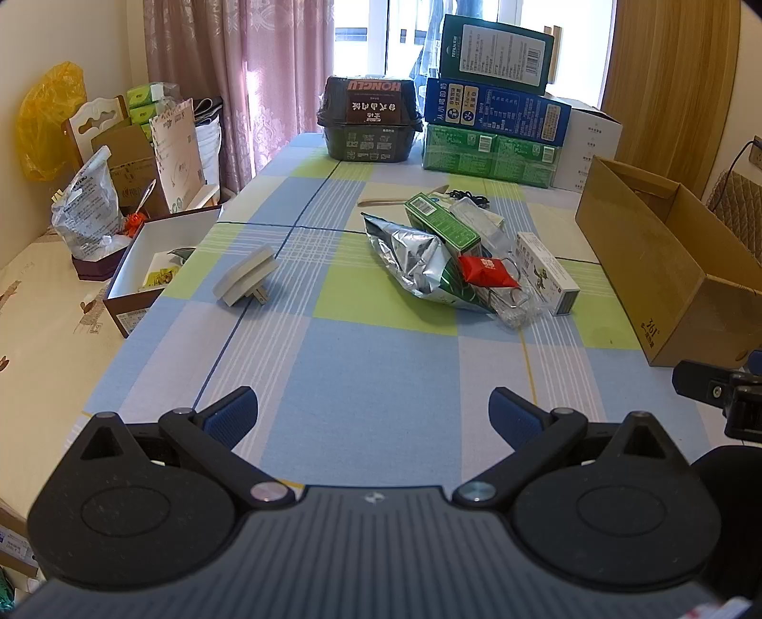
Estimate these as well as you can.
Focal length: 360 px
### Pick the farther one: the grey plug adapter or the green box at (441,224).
green box

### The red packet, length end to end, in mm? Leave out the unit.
57

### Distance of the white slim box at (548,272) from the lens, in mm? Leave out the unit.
370

